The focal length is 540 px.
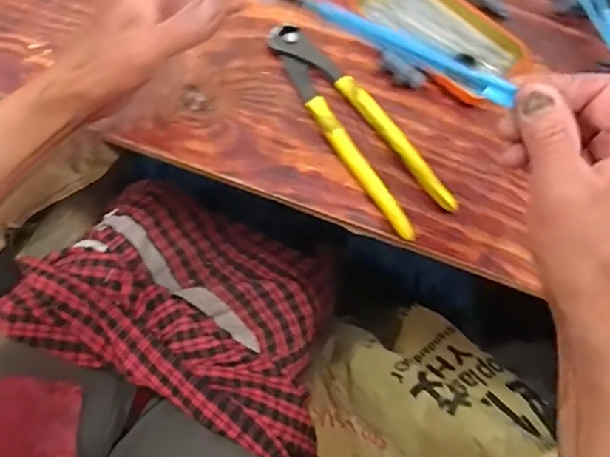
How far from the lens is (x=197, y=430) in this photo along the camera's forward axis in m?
0.57

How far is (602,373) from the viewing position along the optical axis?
0.29 m

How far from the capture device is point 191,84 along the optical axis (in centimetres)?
44.3

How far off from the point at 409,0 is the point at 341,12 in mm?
200

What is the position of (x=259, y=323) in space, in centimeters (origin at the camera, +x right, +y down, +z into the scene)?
(-5.3, 10.4, 61.5)

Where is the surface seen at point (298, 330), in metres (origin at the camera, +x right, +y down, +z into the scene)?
(-0.011, 0.112, 0.627)

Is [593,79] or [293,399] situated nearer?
[593,79]

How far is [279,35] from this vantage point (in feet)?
1.48

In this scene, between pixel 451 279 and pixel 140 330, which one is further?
pixel 451 279

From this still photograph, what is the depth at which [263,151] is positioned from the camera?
435 millimetres

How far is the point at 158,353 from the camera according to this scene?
1.821ft

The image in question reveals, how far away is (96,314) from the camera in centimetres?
54.4

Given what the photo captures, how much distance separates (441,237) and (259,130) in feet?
0.54

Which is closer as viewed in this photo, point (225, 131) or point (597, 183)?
point (597, 183)

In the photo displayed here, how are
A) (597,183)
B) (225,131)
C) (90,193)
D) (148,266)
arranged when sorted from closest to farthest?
(597,183), (225,131), (148,266), (90,193)

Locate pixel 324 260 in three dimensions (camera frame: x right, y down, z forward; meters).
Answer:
(0.032, 0.058, 1.051)

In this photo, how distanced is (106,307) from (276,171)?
9.84 inches

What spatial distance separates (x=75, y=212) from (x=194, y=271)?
47.6 centimetres

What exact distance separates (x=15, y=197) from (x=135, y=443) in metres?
0.40

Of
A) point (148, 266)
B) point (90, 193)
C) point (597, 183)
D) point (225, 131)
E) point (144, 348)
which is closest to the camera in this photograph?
point (597, 183)

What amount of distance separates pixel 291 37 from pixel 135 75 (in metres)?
0.18

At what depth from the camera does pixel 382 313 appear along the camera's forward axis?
102.4 centimetres

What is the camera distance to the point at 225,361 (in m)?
0.57
